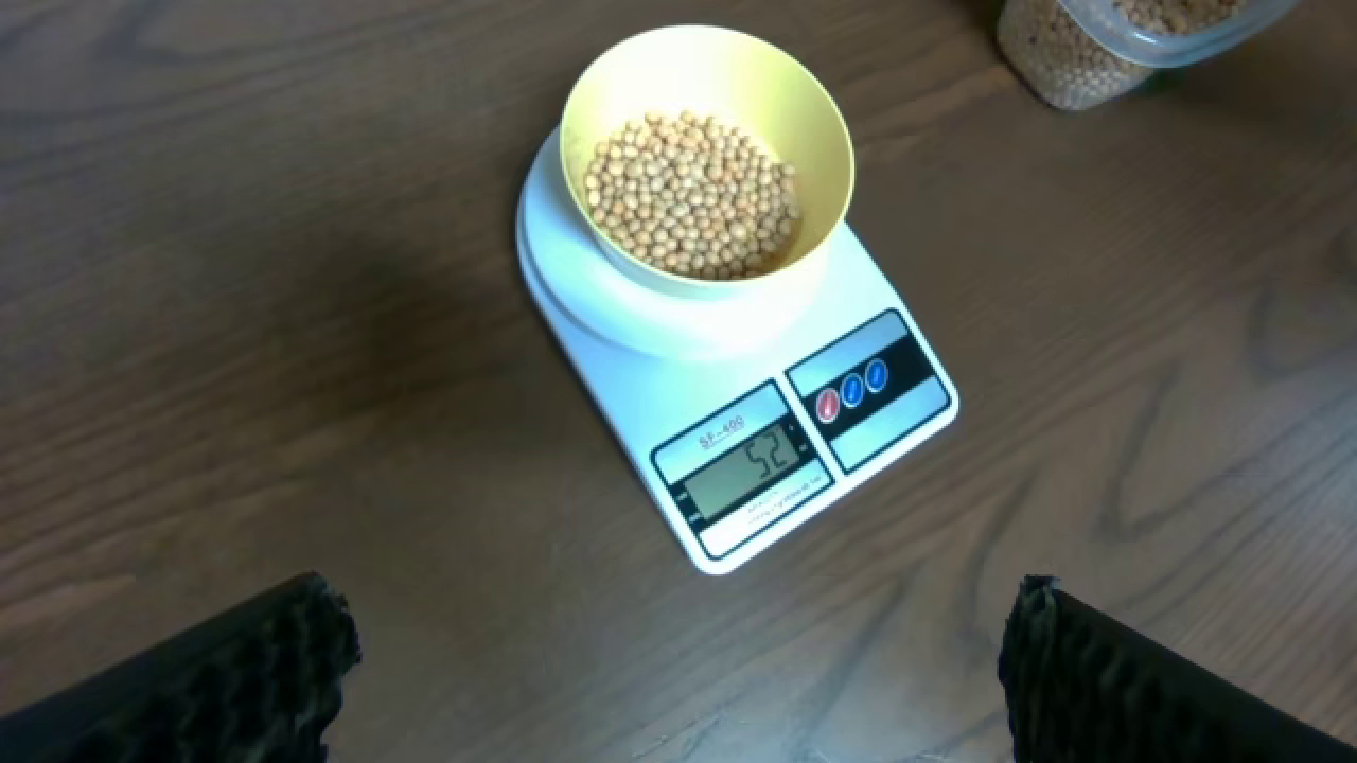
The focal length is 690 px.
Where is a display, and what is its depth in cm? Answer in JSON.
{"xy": [760, 456], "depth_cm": 30.9}
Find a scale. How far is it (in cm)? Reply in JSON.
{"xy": [770, 391], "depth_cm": 31.3}
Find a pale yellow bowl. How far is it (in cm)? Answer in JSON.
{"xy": [709, 71], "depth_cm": 30.3}
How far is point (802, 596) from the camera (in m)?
0.311
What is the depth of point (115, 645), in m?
0.271
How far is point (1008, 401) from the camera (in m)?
0.352
